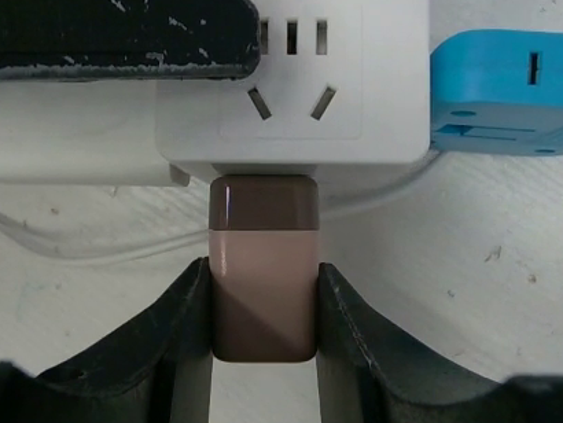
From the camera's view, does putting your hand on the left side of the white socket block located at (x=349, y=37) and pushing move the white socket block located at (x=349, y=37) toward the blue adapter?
yes
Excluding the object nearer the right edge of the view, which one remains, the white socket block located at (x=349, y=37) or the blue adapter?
the white socket block
